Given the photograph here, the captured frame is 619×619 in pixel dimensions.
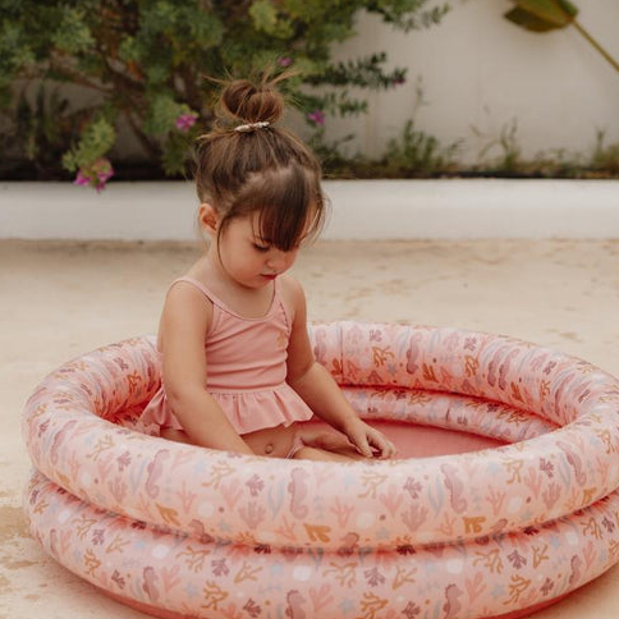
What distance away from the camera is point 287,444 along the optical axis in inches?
110

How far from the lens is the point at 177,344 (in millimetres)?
2553

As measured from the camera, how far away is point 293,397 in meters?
2.81

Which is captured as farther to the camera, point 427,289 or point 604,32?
point 604,32

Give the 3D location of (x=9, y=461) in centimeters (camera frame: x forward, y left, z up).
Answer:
(312, 70, -35)

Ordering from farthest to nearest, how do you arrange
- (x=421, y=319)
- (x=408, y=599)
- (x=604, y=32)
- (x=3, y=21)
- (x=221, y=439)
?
(x=604, y=32) > (x=3, y=21) > (x=421, y=319) > (x=221, y=439) > (x=408, y=599)

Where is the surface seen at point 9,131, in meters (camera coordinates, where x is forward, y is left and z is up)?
(6.69, 1.50, 0.89)

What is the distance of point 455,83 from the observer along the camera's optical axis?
6.79 metres

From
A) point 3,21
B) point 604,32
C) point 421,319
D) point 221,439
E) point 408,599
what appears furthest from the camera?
point 604,32

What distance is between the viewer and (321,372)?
292cm

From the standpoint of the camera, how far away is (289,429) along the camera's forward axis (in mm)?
2827

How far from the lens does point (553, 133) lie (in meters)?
6.87

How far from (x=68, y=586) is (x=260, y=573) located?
47 cm

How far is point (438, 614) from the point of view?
6.96 ft

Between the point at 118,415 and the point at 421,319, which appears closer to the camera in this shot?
the point at 118,415

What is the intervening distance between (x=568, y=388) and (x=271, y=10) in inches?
118

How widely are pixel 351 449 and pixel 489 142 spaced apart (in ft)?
13.8

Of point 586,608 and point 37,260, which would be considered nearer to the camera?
point 586,608

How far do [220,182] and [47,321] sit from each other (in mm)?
2110

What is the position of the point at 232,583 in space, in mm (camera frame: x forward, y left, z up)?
(2123, 123, -437)

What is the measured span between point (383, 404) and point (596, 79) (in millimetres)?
4058

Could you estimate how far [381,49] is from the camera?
22.0 ft

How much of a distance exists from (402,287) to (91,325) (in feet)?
4.14
